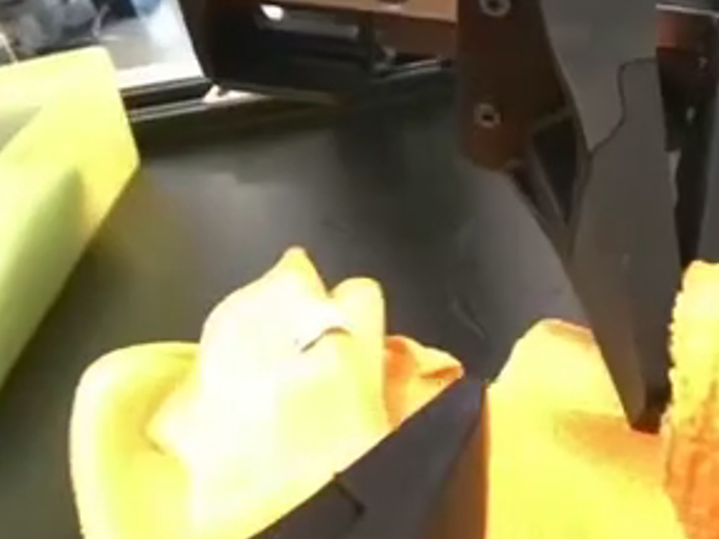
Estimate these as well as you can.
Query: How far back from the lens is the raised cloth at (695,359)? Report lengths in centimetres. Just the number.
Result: 9.3
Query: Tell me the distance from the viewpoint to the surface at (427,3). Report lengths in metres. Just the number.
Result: 0.153
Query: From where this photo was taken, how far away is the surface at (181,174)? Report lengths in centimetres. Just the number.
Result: 48.0
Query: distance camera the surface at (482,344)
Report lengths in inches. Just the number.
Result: 10.9
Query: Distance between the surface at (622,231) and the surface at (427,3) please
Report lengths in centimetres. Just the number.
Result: 6.4
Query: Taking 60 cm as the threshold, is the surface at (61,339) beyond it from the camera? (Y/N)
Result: N
